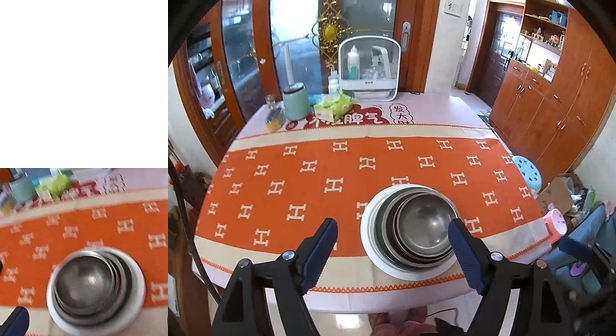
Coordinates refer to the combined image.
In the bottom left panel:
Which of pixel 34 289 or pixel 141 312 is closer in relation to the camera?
pixel 141 312

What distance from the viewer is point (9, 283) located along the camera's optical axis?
0.480 metres

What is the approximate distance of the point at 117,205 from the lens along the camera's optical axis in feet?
1.859

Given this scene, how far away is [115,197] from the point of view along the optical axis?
59.6cm

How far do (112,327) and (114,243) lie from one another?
0.233 meters

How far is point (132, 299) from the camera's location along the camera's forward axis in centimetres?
33.2

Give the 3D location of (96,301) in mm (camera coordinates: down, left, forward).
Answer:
(84, -21, 283)

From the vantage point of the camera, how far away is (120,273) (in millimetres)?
307

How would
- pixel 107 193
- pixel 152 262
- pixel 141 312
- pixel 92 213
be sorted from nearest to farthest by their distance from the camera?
pixel 141 312 < pixel 152 262 < pixel 92 213 < pixel 107 193

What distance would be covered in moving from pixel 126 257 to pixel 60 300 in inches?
7.48

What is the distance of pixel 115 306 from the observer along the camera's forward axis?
0.934 feet

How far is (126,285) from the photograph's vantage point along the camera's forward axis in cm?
30.1

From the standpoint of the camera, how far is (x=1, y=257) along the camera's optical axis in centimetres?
57.3

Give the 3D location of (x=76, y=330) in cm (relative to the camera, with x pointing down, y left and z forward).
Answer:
(15.9, 1.8, 32.4)

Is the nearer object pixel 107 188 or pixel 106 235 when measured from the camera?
pixel 106 235

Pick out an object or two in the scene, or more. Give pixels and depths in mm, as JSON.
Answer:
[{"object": "plate", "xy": [135, 301], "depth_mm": 327}]

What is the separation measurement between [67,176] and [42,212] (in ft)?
0.693

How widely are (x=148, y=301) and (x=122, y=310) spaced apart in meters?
0.068
